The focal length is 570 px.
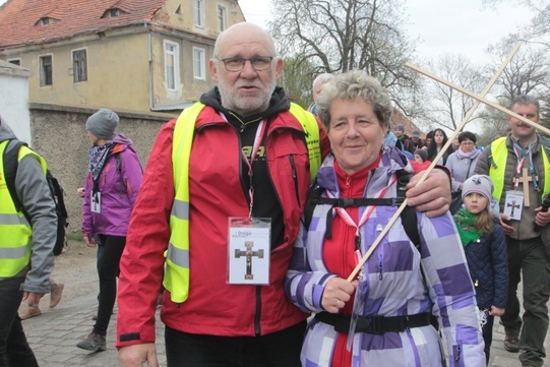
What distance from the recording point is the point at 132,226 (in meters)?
2.23

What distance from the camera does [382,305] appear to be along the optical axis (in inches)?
79.0

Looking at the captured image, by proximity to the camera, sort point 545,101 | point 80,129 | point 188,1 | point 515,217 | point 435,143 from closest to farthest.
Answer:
point 515,217, point 80,129, point 435,143, point 188,1, point 545,101

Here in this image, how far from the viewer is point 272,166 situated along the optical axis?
2.25 meters

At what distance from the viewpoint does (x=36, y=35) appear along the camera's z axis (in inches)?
1210

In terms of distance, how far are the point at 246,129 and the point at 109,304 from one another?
335 cm

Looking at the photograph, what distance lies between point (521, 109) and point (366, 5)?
30.3 meters

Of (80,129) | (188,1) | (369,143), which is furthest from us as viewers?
(188,1)

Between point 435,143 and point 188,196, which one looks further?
point 435,143

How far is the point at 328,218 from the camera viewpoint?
6.94 feet

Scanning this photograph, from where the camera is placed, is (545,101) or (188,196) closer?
(188,196)

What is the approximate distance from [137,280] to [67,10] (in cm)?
3231

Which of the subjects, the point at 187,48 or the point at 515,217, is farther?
the point at 187,48

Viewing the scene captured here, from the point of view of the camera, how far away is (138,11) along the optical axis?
1096 inches

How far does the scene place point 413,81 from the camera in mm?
31523

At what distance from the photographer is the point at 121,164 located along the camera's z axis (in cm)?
526

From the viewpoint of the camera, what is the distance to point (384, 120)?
2218 millimetres

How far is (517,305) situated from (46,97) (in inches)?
1186

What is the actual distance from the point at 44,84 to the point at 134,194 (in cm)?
2832

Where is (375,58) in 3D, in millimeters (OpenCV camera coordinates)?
(5770, -7169, 32377)

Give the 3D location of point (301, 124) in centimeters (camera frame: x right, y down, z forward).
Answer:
(11, -25, 239)

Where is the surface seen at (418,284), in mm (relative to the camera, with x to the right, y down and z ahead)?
(509, 357, 2011)

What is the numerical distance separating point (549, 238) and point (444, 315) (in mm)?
2826
